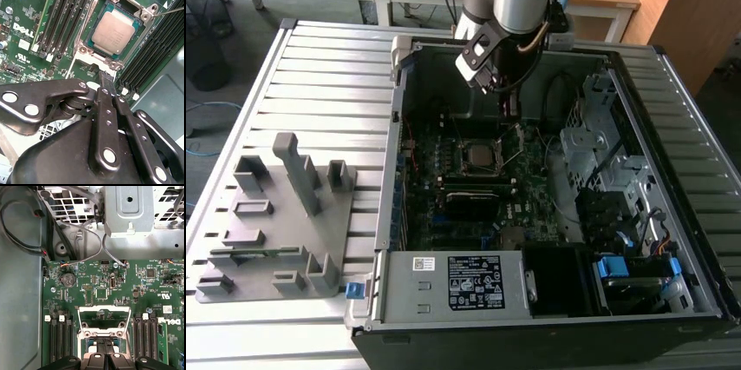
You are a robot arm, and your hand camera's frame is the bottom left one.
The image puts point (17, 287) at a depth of 16.6cm.
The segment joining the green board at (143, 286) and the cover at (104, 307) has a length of 6.6cm.
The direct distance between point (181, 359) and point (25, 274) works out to 24.3cm.
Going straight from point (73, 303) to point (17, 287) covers 8.5cm.
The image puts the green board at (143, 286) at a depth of 22.5cm.
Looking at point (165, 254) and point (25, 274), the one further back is point (165, 254).
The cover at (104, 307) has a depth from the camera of 21.9cm.
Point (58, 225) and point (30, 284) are 11.1cm apart.
